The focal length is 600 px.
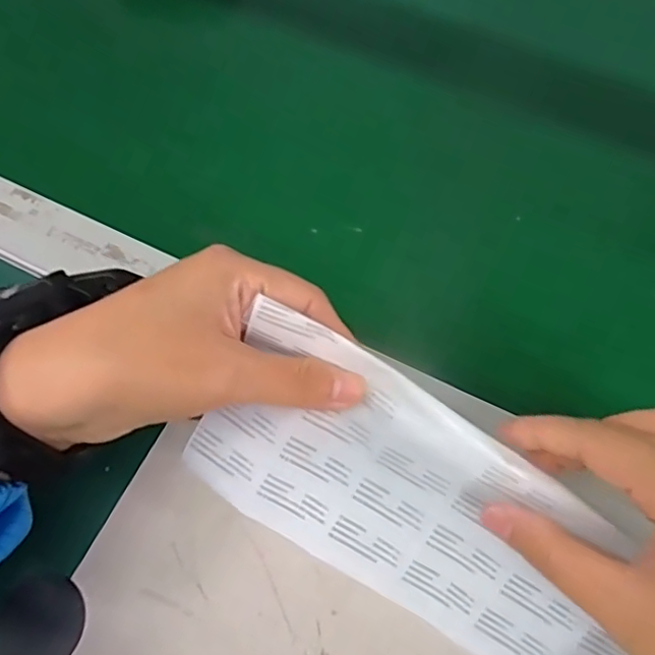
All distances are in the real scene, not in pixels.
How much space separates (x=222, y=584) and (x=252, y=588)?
0.013m

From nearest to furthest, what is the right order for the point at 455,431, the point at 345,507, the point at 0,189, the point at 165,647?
1. the point at 455,431
2. the point at 345,507
3. the point at 165,647
4. the point at 0,189

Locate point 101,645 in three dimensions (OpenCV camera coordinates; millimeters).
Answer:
(-95, 132, 263)

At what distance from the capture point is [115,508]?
279 mm

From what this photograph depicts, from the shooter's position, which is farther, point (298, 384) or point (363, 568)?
point (363, 568)

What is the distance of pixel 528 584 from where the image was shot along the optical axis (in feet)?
0.756

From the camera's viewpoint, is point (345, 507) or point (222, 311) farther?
point (345, 507)

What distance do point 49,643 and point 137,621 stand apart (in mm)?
36

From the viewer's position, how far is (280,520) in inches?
9.49

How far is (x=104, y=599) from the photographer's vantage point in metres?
0.268

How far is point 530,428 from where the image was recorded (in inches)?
8.72

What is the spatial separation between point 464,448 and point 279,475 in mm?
72

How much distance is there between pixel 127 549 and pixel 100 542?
13mm

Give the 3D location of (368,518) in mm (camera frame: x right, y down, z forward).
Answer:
(16, 73, 238)

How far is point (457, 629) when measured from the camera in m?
0.241

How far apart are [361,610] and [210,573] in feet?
0.220

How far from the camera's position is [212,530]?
274 millimetres

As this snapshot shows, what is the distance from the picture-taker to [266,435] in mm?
234

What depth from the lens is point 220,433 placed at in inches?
9.49

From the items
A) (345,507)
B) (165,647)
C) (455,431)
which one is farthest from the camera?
(165,647)

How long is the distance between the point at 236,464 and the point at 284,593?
67mm

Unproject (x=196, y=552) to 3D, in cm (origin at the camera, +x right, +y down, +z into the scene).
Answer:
(-5.7, 9.8, 27.3)

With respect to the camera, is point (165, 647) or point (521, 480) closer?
point (521, 480)
